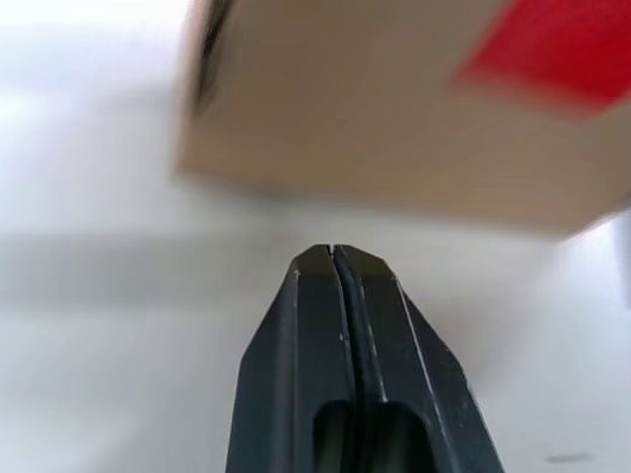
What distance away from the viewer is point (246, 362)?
2.56 inches

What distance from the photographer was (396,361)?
0.062 m

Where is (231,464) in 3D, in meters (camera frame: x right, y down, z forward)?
(-0.010, 0.027, 0.055)

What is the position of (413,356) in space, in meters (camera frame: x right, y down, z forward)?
(0.013, 0.016, 0.063)

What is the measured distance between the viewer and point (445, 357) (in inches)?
2.58

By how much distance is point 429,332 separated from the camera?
68 mm

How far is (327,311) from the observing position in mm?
68

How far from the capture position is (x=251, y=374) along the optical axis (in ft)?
0.207

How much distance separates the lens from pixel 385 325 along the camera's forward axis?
0.066 m

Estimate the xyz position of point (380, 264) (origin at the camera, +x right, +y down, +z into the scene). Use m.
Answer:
(0.011, 0.005, 0.080)

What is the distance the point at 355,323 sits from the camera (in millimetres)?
67

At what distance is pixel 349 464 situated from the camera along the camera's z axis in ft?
0.206
